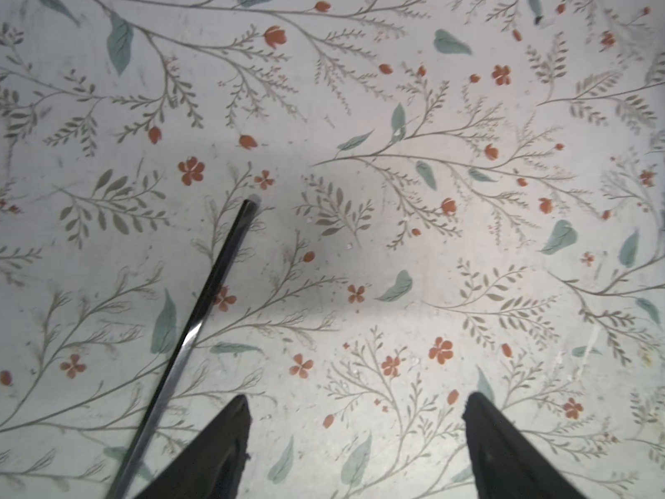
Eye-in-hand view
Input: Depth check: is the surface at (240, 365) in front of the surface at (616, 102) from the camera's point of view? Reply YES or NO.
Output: YES.
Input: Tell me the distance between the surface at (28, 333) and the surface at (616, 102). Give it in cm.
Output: 43.7 cm.
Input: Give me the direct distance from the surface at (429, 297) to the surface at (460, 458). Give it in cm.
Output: 10.0 cm.
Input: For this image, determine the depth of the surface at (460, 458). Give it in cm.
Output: 17.8 cm.
